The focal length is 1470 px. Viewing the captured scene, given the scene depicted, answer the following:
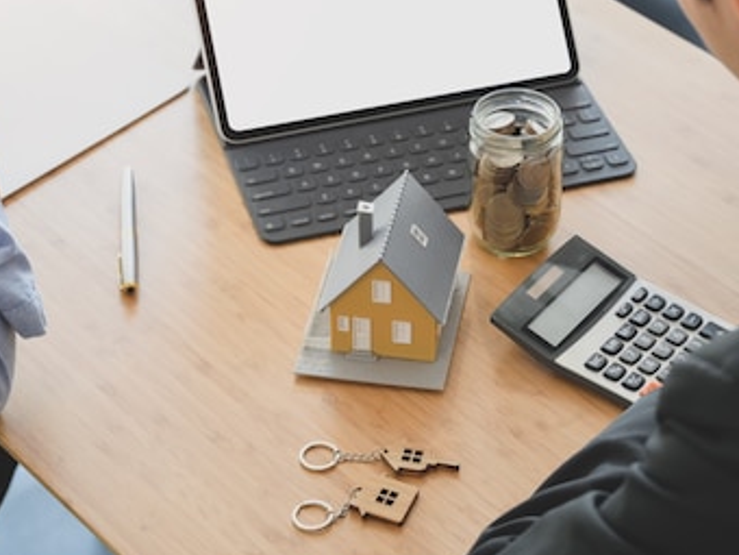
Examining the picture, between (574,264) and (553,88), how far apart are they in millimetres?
240

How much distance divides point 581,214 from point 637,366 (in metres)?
0.19

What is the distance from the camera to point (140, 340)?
3.76 feet

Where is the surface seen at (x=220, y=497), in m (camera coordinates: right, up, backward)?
(-0.10, -0.15, -1.03)

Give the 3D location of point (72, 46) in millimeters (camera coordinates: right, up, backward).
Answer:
(-282, 219, -1395)

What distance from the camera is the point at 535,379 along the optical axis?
1098 millimetres

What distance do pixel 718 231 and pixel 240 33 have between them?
17.4 inches

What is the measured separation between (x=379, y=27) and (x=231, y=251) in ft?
0.82

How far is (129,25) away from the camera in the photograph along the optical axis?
142 cm

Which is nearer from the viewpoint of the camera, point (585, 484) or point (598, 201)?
point (585, 484)

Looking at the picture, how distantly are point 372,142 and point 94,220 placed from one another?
0.25 m

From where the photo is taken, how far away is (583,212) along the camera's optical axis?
4.03 feet

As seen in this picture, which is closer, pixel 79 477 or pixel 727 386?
pixel 727 386

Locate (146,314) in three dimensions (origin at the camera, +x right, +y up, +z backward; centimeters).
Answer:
(-18, -3, -117)

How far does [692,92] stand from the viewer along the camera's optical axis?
1333mm

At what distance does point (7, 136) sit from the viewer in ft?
4.31

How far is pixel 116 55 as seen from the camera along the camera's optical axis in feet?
4.55

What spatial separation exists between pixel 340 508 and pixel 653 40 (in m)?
0.60

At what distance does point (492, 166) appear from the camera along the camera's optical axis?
1.15m

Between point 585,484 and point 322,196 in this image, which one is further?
point 322,196

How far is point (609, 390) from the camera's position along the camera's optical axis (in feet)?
3.52

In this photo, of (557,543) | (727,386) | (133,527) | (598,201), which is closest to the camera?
(727,386)

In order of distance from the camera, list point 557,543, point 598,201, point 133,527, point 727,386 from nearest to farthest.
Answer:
point 727,386 < point 557,543 < point 133,527 < point 598,201
